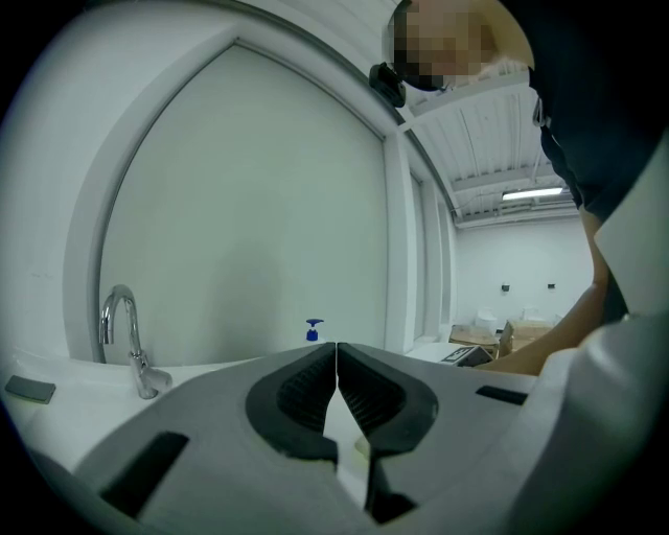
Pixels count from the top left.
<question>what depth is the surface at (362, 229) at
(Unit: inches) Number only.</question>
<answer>41.5</answer>
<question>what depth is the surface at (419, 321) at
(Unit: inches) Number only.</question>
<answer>72.6</answer>
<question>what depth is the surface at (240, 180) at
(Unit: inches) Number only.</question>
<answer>20.5</answer>
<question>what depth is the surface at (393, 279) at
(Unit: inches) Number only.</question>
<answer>49.2</answer>
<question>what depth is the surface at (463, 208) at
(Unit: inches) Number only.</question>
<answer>124.2</answer>
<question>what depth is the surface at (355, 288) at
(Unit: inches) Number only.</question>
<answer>38.5</answer>
